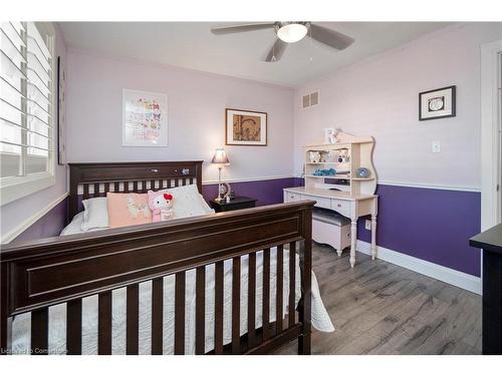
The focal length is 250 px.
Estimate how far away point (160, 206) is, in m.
2.439
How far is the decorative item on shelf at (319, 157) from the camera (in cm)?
356.0
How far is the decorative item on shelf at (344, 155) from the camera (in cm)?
323.2
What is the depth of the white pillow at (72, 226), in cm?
216.9
